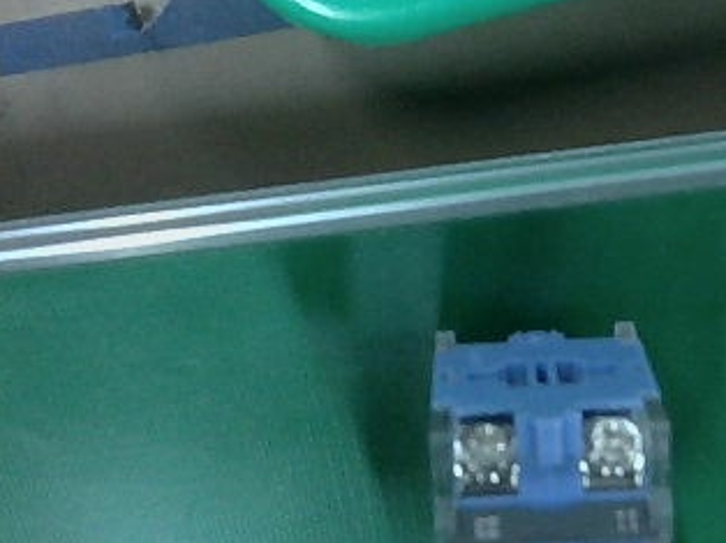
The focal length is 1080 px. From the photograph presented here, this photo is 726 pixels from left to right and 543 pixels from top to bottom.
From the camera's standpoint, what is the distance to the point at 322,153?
0.737 ft

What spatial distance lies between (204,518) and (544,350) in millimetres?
61

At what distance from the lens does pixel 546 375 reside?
0.488ft

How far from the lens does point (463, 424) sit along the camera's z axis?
0.467 feet

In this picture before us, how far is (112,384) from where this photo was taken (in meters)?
0.167

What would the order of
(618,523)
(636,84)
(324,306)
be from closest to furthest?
(618,523) < (324,306) < (636,84)

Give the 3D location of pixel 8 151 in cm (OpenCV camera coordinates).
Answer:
(-7.3, -2.5, 23.3)

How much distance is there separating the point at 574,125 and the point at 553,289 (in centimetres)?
7.1

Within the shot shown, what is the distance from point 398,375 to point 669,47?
0.095 meters

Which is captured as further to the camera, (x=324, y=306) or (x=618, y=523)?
(x=324, y=306)

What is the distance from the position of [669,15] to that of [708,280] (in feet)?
0.252

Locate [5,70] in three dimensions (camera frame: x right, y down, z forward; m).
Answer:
(-0.072, -0.041, 0.227)

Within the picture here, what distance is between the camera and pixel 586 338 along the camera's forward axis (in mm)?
158

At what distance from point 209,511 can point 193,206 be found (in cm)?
4.8

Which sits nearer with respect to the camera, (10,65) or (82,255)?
(82,255)

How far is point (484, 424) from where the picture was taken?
142mm

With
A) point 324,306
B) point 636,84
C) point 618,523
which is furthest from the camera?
point 636,84

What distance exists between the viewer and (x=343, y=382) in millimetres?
164

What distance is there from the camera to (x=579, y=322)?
157 mm

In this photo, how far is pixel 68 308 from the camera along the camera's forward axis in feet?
0.538

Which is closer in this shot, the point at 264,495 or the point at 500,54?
the point at 264,495

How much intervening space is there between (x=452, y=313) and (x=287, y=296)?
24 millimetres

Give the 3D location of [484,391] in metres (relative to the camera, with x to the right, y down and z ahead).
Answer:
(0.017, 0.016, 0.146)
